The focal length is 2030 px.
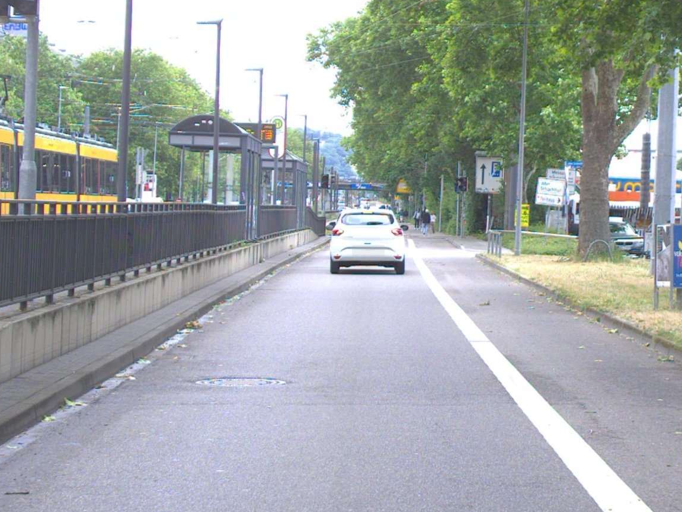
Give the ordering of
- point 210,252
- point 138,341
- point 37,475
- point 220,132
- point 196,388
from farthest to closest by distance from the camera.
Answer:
point 220,132, point 210,252, point 138,341, point 196,388, point 37,475

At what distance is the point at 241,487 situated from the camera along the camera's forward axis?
11.3 meters

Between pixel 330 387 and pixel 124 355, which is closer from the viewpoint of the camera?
pixel 330 387

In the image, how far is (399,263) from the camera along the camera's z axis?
1845 inches

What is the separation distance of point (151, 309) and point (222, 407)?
890 centimetres

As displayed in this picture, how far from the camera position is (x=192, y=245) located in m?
30.7

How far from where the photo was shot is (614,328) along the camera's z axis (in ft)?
86.8

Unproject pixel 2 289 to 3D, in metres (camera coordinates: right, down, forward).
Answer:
(-2.46, 0.24, 14.86)

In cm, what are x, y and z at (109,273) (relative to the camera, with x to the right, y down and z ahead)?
(-246, 18, 2168)

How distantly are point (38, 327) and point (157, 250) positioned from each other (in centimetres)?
958

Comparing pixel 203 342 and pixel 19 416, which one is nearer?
pixel 19 416

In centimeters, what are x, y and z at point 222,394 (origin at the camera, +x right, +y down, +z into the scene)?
(-99, 115, 1705)

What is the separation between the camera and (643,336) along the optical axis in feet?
82.1

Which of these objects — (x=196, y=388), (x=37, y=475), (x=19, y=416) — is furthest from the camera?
(x=196, y=388)

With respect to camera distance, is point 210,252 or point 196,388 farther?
point 210,252

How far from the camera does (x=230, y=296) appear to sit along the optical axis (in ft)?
105

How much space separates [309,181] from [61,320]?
55.0 meters

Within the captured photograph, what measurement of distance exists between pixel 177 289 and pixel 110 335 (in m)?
6.70

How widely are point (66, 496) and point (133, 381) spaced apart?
7361 millimetres

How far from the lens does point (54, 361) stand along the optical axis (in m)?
17.4

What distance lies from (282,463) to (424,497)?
66.2 inches

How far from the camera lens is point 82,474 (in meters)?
11.8

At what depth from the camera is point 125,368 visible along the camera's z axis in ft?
60.2
